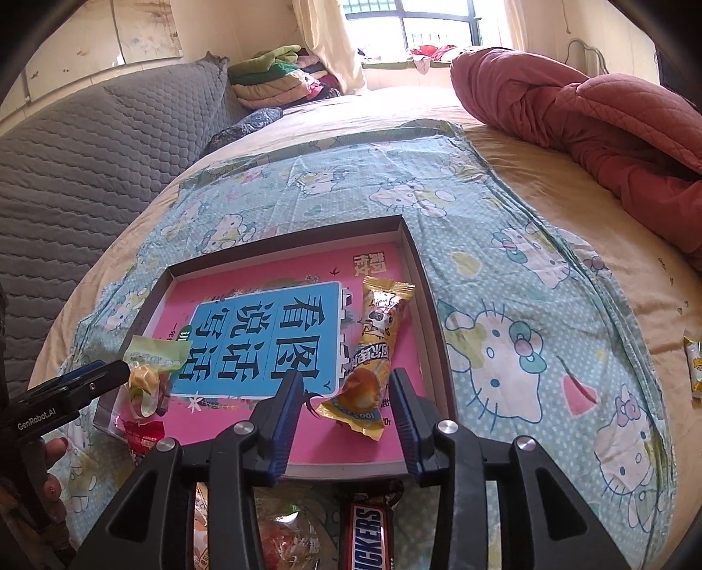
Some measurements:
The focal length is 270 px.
Given point (267, 498) and point (400, 278), return the one closer to the camera.
1: point (267, 498)
2: point (400, 278)
-> 1
how much behind point (384, 413) is point (355, 217)
1: 49 millimeters
2: 168 millimeters
3: 26 millimeters
4: 90 millimeters
-> 2
In three-dimensional space, how far apart are point (267, 498) and point (384, 413)?
1: 89 millimeters
2: 155 millimeters
3: 51 millimeters
-> 1
How much distance separates the camera from point (540, 212)?
1: 274 millimeters
2: 134 millimeters
3: 1154 millimeters
4: 562 millimeters
-> 1
